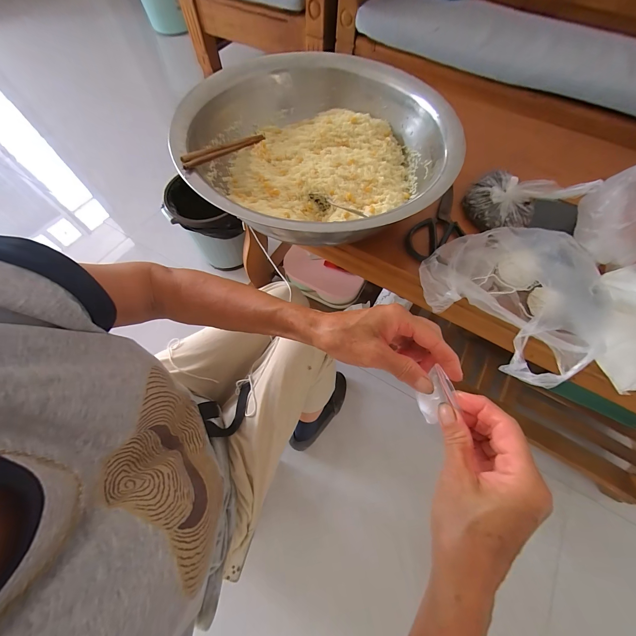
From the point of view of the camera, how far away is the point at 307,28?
1050mm

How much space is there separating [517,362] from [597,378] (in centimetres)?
14.1

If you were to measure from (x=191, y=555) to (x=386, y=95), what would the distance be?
66.6 centimetres

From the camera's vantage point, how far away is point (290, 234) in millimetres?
366

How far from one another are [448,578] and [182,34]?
2.536 metres

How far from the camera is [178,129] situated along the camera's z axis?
526mm

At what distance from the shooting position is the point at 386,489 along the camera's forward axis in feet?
2.256

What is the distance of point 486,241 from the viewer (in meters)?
0.395

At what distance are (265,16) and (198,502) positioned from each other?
1.620 meters

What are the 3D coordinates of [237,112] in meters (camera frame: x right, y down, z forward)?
(-0.146, -0.371, 0.488)

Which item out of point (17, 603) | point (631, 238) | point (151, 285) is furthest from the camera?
point (631, 238)

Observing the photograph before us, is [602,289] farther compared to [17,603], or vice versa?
[602,289]

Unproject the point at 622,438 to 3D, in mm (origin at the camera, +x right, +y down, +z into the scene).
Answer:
(737, 293, 656)

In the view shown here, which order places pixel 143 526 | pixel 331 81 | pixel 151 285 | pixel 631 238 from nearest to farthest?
1. pixel 143 526
2. pixel 151 285
3. pixel 631 238
4. pixel 331 81

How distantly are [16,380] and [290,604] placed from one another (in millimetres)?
747

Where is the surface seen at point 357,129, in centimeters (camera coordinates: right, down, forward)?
(6.9, -32.7, 46.9)

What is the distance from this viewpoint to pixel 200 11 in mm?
1256

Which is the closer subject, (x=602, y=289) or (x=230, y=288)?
(x=230, y=288)

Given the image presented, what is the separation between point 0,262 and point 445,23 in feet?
4.268

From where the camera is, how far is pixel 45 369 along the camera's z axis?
0.603 feet

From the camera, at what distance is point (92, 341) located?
222mm

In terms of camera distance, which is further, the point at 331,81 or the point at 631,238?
the point at 331,81

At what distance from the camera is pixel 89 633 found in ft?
0.466
